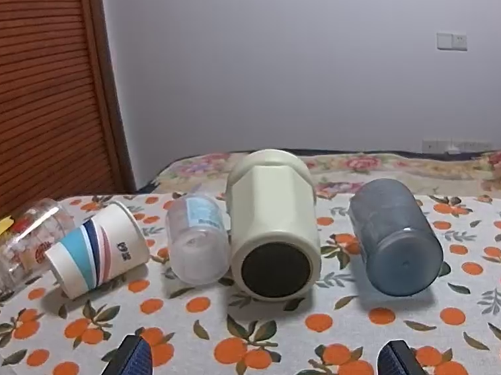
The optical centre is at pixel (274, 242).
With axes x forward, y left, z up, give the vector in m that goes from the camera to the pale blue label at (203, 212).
0.366, 0.054, 0.023
